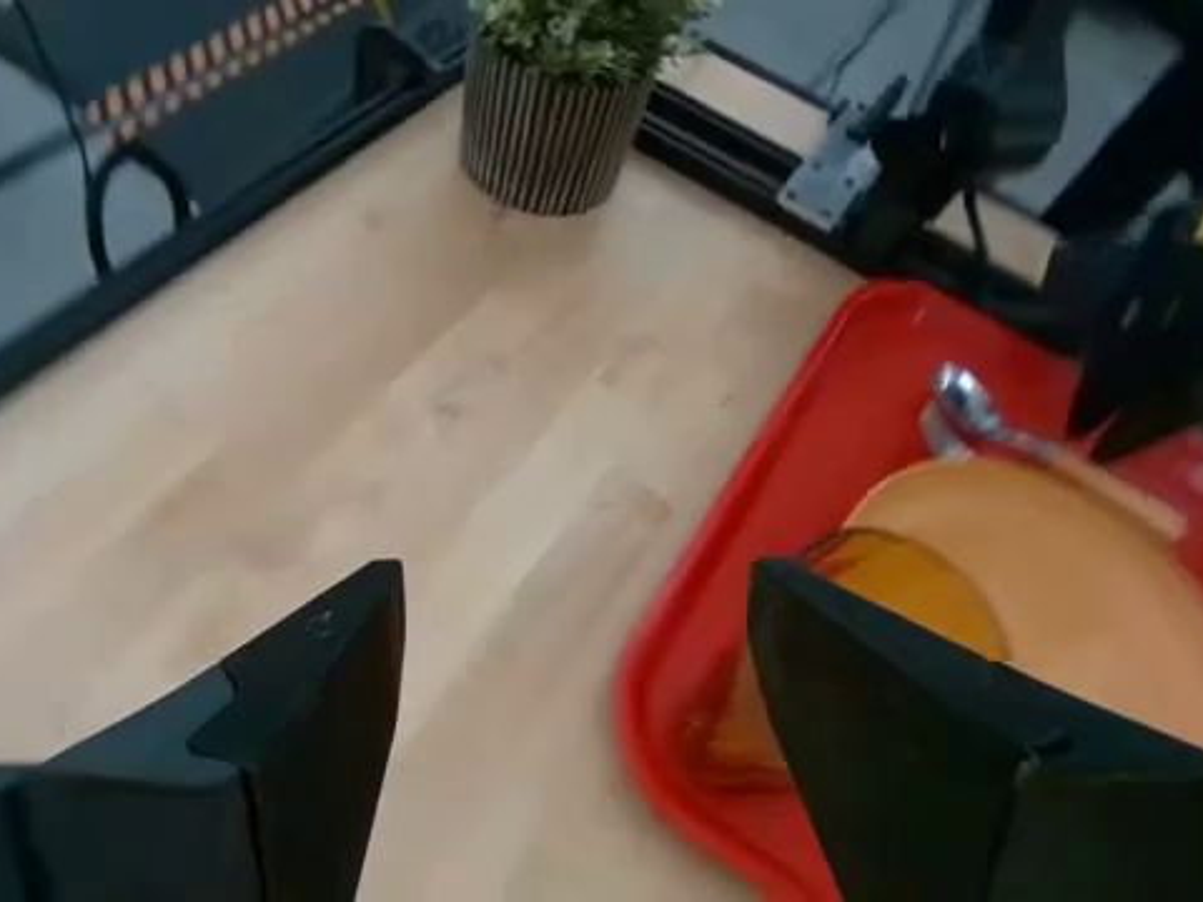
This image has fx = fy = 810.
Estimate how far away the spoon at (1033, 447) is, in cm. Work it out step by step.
Real size ≈ 18.2 cm
Edges: (932, 378), (1170, 540)
Size in pixels = √((1170 - 932)² + (540 - 378)²) = 288 px
Distance from the camera = focal length · real size / size in pixels = 810 · 18.2 / 288 = 51.2 cm
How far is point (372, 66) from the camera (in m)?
0.656
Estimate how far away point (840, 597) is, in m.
0.088
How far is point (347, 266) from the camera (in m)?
0.551
